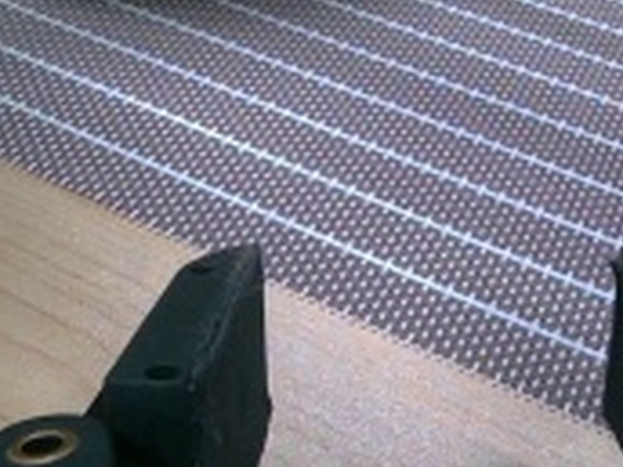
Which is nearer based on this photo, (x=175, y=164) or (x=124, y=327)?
(x=124, y=327)

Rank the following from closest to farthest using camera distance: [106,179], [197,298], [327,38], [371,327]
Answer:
[197,298], [371,327], [106,179], [327,38]

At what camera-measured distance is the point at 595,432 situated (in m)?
0.119

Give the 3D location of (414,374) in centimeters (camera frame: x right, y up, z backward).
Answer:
(1.7, -2.3, -12.6)

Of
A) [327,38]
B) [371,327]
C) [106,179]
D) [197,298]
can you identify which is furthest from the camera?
[327,38]

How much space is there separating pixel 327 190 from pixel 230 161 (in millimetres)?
20

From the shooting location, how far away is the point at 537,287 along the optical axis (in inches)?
5.37

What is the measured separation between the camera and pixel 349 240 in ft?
0.470

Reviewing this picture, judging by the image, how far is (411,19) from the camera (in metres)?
0.185

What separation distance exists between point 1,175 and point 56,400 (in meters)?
0.050

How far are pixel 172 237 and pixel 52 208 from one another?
0.023m

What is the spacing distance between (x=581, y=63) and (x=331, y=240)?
0.077 meters

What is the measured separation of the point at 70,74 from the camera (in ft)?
0.562

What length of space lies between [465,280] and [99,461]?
3.35 inches

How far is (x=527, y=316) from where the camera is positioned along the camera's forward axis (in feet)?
0.435

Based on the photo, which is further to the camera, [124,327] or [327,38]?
[327,38]

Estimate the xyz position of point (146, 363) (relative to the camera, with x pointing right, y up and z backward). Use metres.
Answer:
(-0.015, -0.012, -0.075)

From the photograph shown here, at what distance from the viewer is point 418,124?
0.162 m

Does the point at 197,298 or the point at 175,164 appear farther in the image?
the point at 175,164

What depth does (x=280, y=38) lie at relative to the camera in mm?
180

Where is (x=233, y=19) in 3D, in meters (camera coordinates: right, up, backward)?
(-0.017, 0.048, -0.184)

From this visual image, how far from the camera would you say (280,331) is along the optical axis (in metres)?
0.131

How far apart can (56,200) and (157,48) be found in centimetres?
4.6
